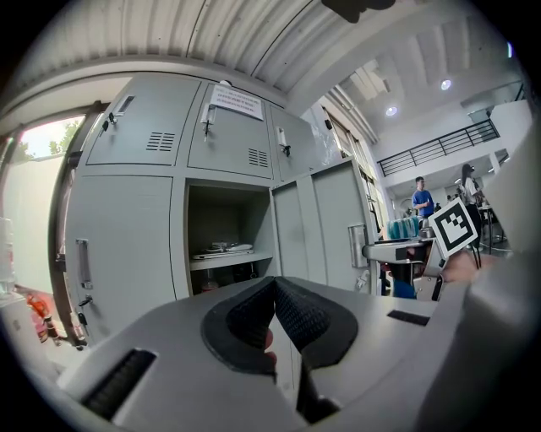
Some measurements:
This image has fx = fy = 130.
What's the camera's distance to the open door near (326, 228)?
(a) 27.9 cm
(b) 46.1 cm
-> a
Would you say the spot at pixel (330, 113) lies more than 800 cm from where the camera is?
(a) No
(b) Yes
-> a
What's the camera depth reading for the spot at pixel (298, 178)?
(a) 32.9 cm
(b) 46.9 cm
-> a
